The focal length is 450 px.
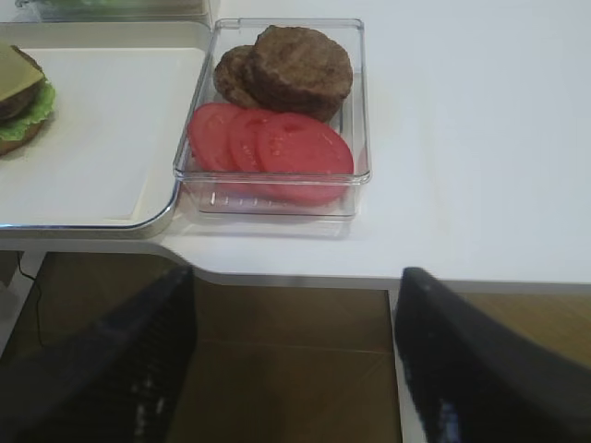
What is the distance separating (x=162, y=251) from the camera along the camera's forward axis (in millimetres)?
327

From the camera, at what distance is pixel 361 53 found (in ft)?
1.305

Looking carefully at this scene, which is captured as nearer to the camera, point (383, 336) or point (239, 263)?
point (239, 263)

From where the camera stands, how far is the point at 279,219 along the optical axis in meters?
0.336

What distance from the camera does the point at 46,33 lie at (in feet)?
1.531

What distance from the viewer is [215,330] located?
3.749 feet

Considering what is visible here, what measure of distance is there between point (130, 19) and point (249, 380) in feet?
2.779

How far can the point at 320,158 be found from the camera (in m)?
0.342

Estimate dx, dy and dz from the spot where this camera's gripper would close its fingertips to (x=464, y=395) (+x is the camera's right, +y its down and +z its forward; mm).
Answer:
(29, 8, -43)

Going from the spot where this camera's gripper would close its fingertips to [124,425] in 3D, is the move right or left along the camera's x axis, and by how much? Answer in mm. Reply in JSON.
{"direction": "left", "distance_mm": 29}

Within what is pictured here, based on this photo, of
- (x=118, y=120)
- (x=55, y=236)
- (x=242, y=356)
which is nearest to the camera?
(x=55, y=236)

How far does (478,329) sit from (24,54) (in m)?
0.444

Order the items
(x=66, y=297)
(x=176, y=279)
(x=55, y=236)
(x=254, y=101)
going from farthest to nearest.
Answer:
(x=66, y=297) > (x=254, y=101) > (x=55, y=236) > (x=176, y=279)

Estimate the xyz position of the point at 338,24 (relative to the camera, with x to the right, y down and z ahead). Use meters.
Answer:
(0.037, -0.166, 0.410)

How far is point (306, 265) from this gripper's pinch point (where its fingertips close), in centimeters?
19.0

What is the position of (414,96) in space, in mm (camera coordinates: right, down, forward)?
(108, -104, 422)

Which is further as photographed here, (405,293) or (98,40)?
(98,40)

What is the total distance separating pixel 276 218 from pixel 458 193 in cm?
14.2

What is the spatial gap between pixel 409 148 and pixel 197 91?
179 mm

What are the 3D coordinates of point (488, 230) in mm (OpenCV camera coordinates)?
(138, 16, 328)

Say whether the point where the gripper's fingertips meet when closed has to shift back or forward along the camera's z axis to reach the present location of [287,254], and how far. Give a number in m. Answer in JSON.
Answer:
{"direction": "forward", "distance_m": 0.195}

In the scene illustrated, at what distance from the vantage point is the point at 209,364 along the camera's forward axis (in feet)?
3.588

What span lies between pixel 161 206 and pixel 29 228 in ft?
0.285

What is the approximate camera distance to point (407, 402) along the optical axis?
3.287 ft

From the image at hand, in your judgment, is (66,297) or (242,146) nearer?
(242,146)

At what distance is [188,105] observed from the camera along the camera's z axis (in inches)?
16.42

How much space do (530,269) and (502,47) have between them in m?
0.265
